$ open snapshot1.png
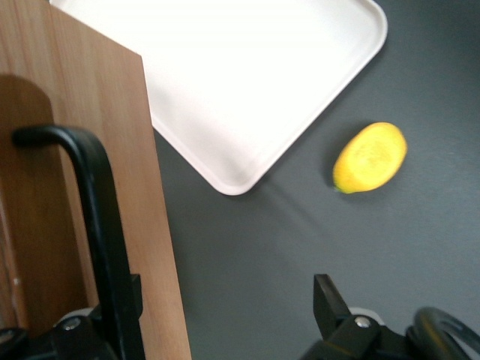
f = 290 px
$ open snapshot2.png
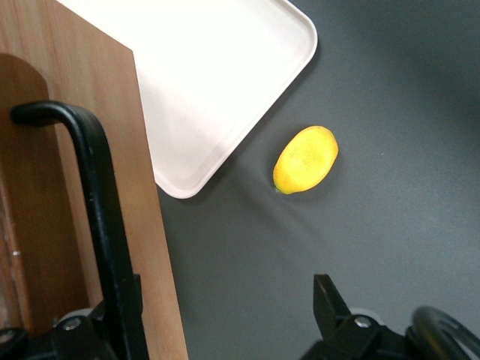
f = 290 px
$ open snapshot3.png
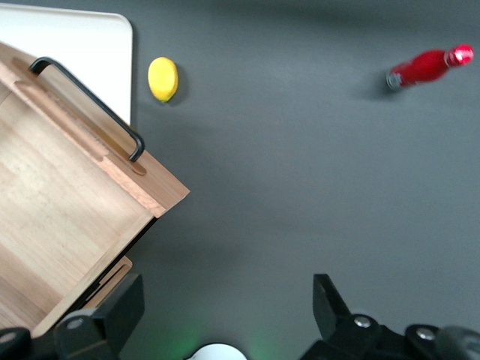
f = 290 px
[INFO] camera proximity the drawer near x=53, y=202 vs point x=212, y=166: the drawer near x=53, y=202
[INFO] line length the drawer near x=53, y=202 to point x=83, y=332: 0.347 metres
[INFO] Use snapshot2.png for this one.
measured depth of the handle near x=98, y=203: 0.108 metres
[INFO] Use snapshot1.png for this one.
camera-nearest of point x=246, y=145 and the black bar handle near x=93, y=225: the black bar handle near x=93, y=225
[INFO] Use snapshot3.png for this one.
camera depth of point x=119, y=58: 0.592 metres
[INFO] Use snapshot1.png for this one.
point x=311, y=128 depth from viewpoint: 0.339 metres
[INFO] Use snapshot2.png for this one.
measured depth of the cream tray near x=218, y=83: 0.357 metres
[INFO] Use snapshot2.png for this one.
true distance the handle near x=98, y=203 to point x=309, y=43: 0.306 metres
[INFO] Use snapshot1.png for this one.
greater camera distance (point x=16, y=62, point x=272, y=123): point x=272, y=123
